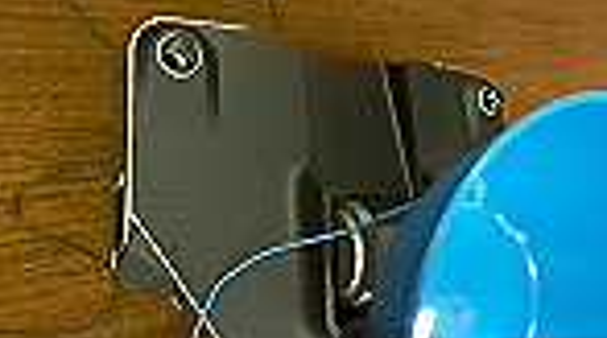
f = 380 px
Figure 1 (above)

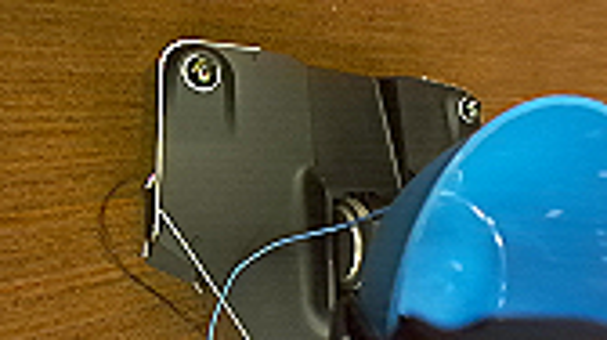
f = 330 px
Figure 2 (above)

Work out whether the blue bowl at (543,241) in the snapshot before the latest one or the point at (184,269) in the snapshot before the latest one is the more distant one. The point at (184,269) in the snapshot before the latest one lies farther out.
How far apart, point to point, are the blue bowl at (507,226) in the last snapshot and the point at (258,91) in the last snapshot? It comes to 15.4 in.
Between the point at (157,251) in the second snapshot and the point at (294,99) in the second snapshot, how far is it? About 11.5 in.
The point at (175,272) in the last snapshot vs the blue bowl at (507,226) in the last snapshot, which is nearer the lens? Going with the blue bowl at (507,226) in the last snapshot.
